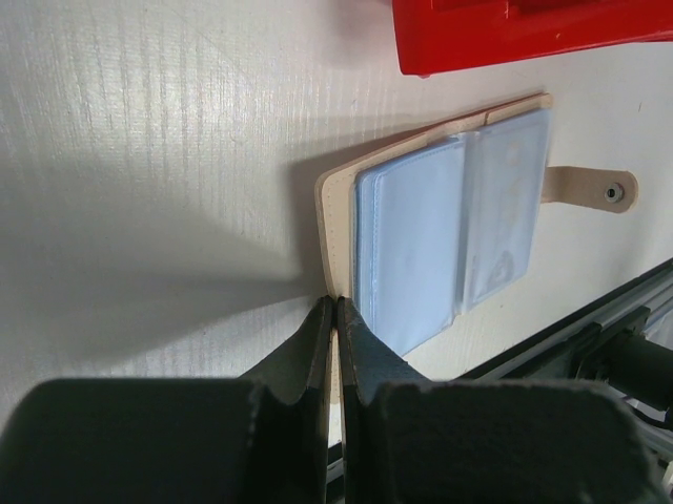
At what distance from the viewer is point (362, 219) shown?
0.469ft

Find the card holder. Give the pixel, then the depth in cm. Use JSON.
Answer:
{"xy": [421, 231], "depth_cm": 17.0}

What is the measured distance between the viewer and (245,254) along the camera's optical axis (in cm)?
12.9

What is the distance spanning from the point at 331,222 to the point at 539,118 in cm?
13.3

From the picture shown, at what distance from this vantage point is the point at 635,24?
0.09 meters

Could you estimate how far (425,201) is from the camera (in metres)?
0.17

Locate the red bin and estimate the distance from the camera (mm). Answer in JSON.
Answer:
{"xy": [505, 32], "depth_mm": 99}

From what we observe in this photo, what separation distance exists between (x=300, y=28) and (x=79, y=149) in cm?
6.6

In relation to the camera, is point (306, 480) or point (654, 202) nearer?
point (306, 480)

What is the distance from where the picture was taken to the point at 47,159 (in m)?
0.09

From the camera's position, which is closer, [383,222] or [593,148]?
[383,222]

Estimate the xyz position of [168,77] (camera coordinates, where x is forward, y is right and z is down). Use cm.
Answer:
(9.8, -4.1, -4.4)

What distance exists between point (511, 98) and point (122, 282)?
7.01 inches

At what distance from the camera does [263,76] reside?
11.3 cm

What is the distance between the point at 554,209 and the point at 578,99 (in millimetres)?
66

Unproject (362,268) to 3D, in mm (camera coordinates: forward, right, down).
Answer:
(151, 8, 4)

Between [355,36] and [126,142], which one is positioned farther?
[355,36]

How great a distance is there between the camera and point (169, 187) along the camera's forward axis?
0.11 meters

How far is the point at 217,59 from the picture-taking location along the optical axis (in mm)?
104
